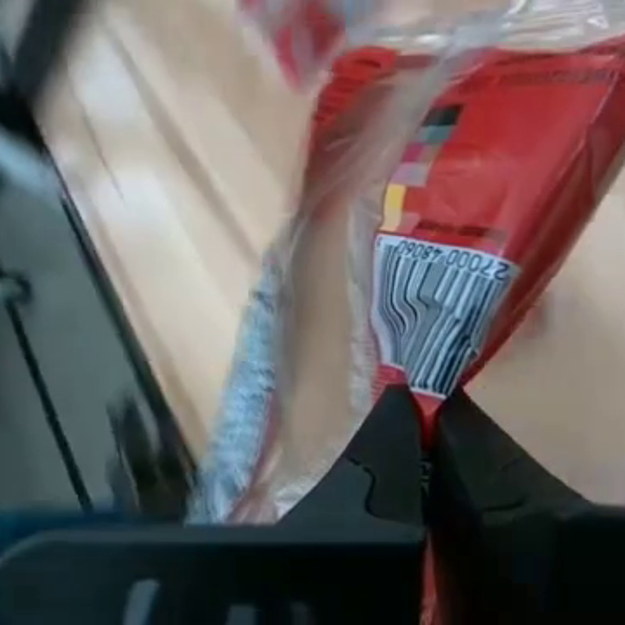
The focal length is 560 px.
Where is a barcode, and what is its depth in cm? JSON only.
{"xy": [440, 283], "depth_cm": 10.5}
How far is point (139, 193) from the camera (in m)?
0.48
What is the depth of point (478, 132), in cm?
11.2
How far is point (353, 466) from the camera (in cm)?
7.2
